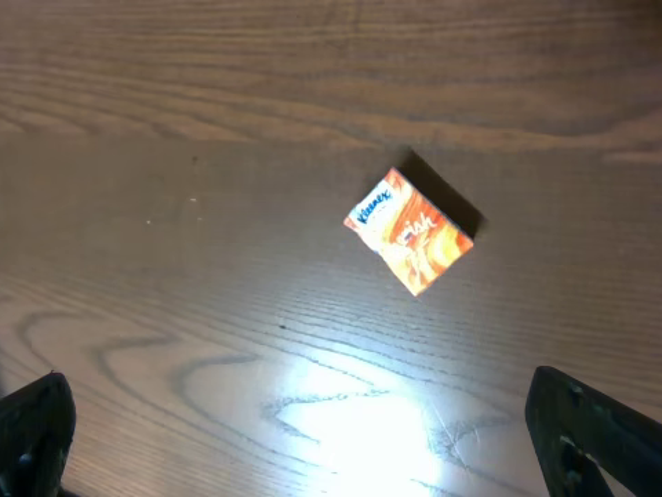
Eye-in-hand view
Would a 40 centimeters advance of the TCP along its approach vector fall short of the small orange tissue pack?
no
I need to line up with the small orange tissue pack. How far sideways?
6.9 centimeters right
